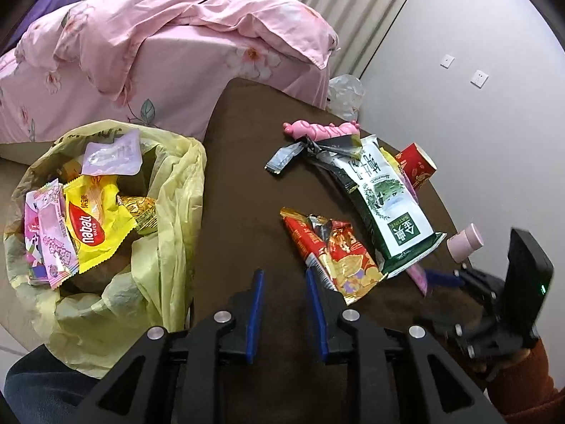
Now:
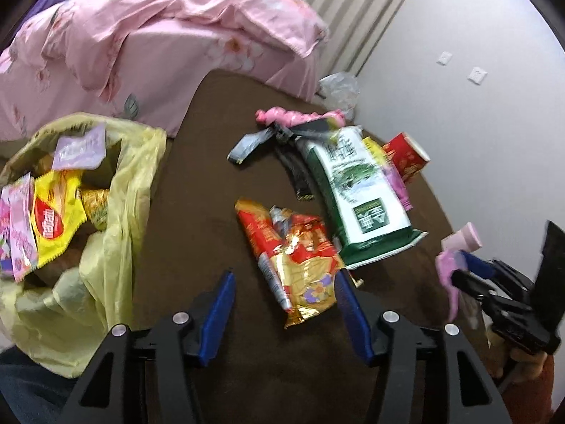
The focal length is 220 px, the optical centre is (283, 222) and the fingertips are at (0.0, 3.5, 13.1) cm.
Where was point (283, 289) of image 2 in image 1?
[332, 281]
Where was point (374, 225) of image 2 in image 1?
[406, 237]
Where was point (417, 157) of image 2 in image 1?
[427, 167]
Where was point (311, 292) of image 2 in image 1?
[349, 284]
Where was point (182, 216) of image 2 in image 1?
[234, 222]
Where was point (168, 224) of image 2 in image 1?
[222, 230]
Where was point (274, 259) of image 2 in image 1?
[321, 257]
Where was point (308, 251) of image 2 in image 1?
[344, 250]
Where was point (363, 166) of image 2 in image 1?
[389, 182]
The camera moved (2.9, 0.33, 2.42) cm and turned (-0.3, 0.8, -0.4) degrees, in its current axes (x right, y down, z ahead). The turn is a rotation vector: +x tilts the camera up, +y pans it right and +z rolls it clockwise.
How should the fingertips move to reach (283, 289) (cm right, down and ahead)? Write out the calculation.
Same point in image 1: (332, 281)
Lens distortion: small
Corrected for the turn = (332, 281) rotated by (0.3, -0.8, 0.4) degrees = (328, 280)
Parallax in x = 328 − 283 = 45 px
Pixels from centre = 328 − 283 = 45 px
Depth = (focal length × move right − pixels from centre × move ahead) ÷ parallax = (220 × 2.9 − 45 × 2.42) ÷ 45 = (638 − 108.9) ÷ 45 = 529.1 ÷ 45 = 11.8 cm
Right of the camera = (x − centre x) × depth ÷ focal length = (283 − 283) × 11.8 ÷ 220 = 0.0 cm
Down from the camera = (y − centre y) × depth ÷ focal length = (289 − 222) × 11.8 ÷ 220 = 3.6 cm
Offset = (right, down, depth) − fingertips = (0.0, 3.6, 11.8) − (0.0, 3.5, 13.1) = (0.0, 0.1, -1.3) cm
Would closing now pinch that exact spot? yes
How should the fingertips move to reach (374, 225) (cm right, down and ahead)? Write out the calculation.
Same point in image 1: (406, 237)
Lens distortion: too large to triangulate
Estimated depth ≈ 16.1 cm
Right of the camera ≈ 7.1 cm
Down from the camera ≈ 0.2 cm
Offset = (right, down, depth) − fingertips = (7.1, 0.2, 16.1) − (0.0, 3.5, 13.1) = (7.1, -3.3, 3.0) cm
Would closing now pinch that exact spot? no
